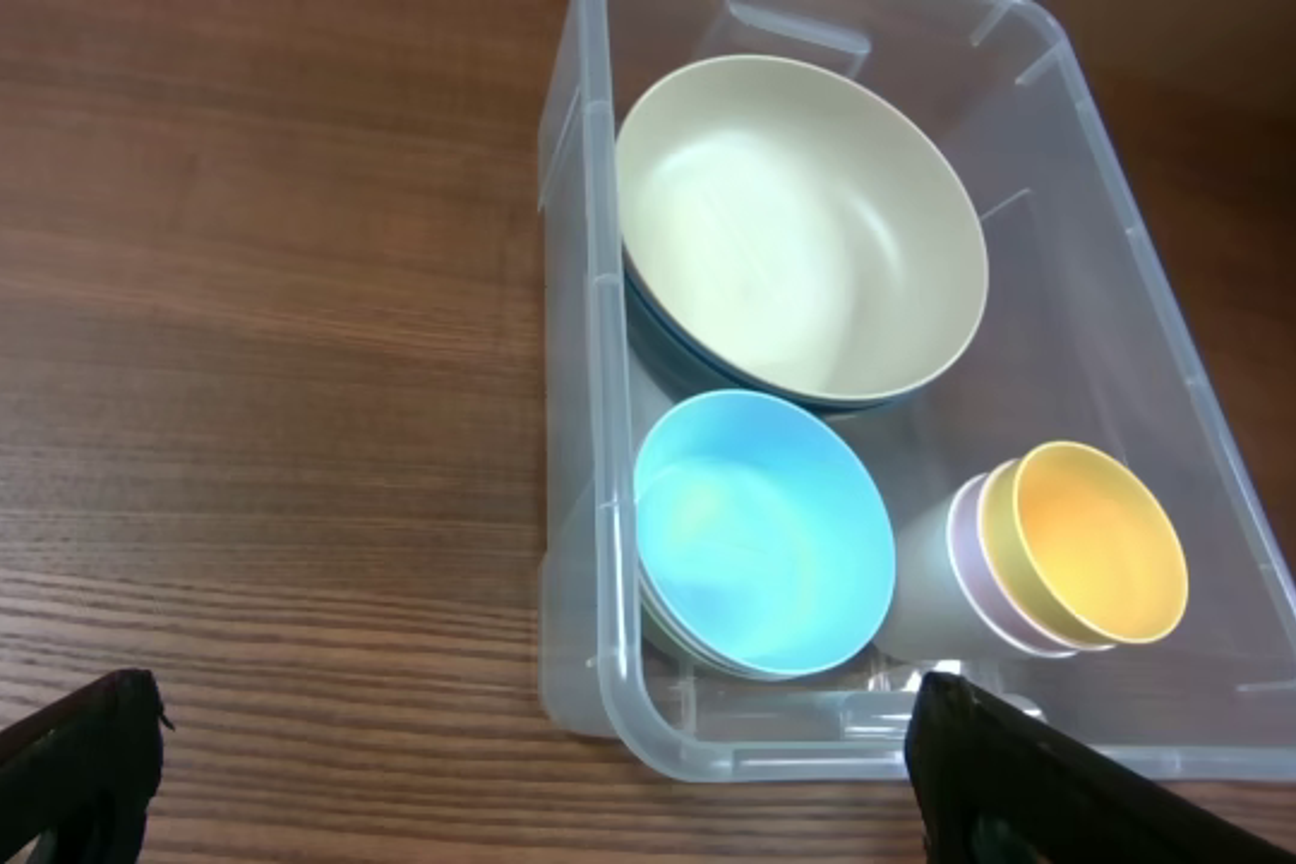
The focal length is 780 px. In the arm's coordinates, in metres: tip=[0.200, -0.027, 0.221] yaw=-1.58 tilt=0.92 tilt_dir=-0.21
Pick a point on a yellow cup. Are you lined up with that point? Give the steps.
Yellow cup: pixel (1083, 548)
Spot straight below the gripper: (376, 768)
Offset right in the picture ~ 0.253 m
Offset up in the picture ~ 0.080 m
Picture right, in the arm's axes = (cos(yaw), sin(yaw)) = (cos(-1.58), sin(-1.58)) = (-0.009, -1.000)
Picture up, in the arm's axes = (-sin(yaw), cos(yaw)) = (1.000, -0.009)
Move = offset right * picture right + offset up * picture up = 0.253 * (-0.009, -1.000) + 0.080 * (1.000, -0.009) = (0.078, -0.254) m
Goal = tip + move = (0.200, -0.027) + (0.078, -0.254) = (0.278, -0.281) m
Distance to move = sqrt(0.078**2 + (-0.254)**2) = 0.266 m
Lined up (within 0.02 m)? 0.266 >= 0.02, so no
